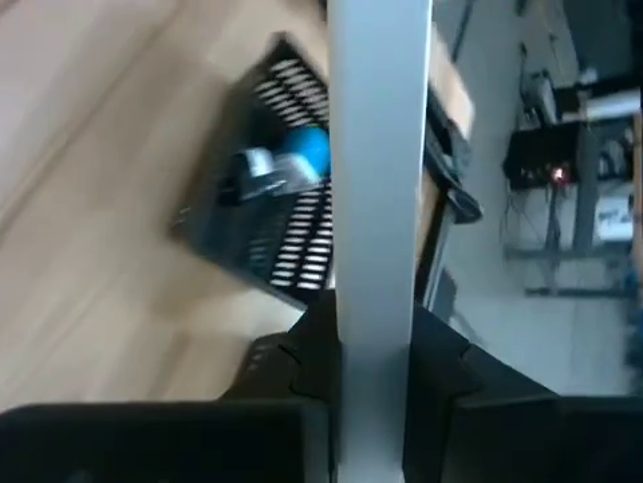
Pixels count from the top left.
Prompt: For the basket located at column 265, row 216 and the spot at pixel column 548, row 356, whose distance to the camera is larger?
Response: spot at pixel column 548, row 356

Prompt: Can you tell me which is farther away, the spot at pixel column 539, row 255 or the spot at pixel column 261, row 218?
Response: spot at pixel column 539, row 255

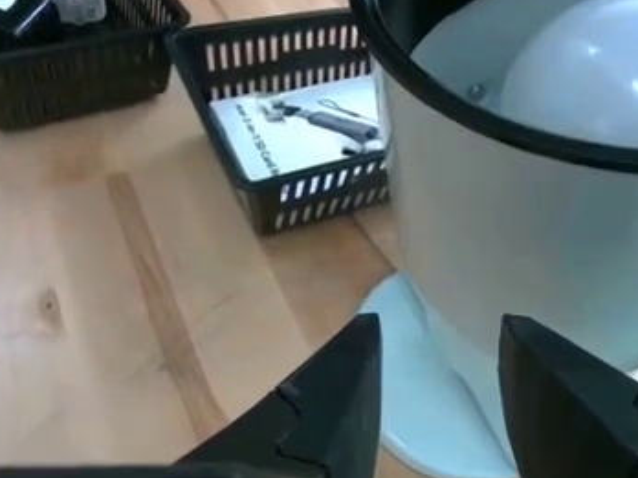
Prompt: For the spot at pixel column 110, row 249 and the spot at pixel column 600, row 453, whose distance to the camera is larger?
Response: spot at pixel column 110, row 249

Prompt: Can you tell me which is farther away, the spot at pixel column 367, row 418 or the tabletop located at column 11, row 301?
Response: tabletop located at column 11, row 301

